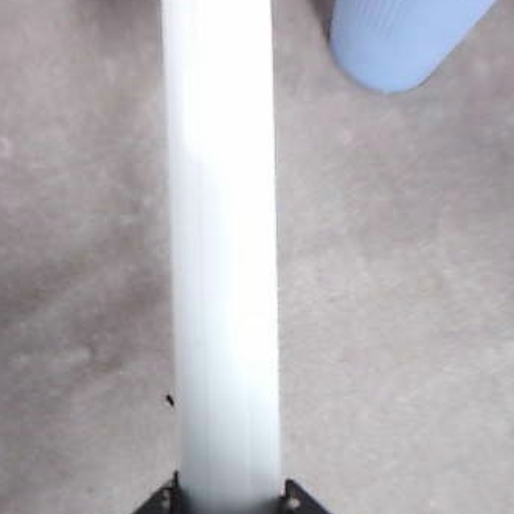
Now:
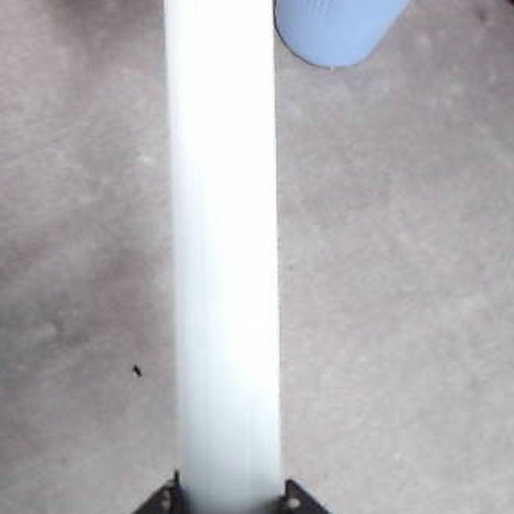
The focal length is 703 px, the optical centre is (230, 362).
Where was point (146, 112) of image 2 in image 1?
hidden
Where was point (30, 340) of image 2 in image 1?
[63, 363]
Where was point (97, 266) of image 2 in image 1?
[134, 289]
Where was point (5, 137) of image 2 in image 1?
[47, 151]
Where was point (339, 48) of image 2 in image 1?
[394, 74]
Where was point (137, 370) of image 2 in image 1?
[170, 399]
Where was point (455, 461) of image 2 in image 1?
[492, 512]
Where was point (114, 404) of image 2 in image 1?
[144, 434]
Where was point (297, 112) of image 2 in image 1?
[346, 137]
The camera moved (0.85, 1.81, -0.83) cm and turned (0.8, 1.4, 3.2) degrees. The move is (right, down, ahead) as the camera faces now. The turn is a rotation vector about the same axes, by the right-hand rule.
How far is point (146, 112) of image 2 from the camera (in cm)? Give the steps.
In image 1: hidden, so can't triangulate
Estimated depth ≈ 34.5 cm
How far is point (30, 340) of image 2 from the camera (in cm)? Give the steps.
In image 1: (63, 363)
Lens distortion: small
Without the rotation = (63, 363) rotated by (-0.8, -1.4, -3.2) degrees = (45, 383)
Parallax in y = 383 − 340 = 43 px
Pixels from centre = 383 − 362 = 21 px
Depth = (focal length × move down − pixels from centre × move ahead) / parallax = (703 × 1.81 − 21 × (-0.83)) / 43 = (1272.43 − (-17.43)) / 43 = 1289.86 / 43 = 30.0 cm
